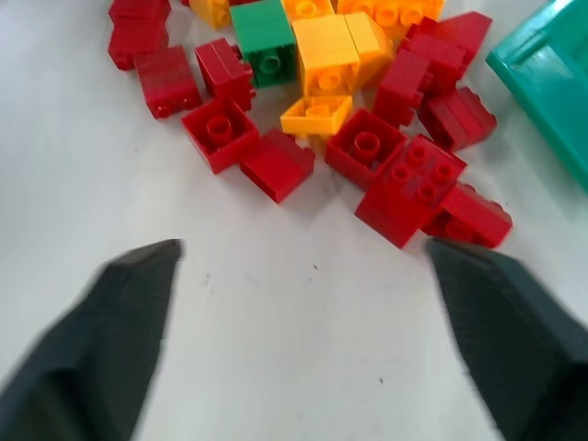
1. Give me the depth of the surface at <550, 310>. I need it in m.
0.064
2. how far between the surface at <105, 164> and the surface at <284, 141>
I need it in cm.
10.3
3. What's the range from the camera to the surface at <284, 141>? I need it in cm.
19.3
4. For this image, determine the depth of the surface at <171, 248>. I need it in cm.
9.7
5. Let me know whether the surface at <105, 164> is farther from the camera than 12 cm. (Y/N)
Y
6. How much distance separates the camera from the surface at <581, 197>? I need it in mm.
190
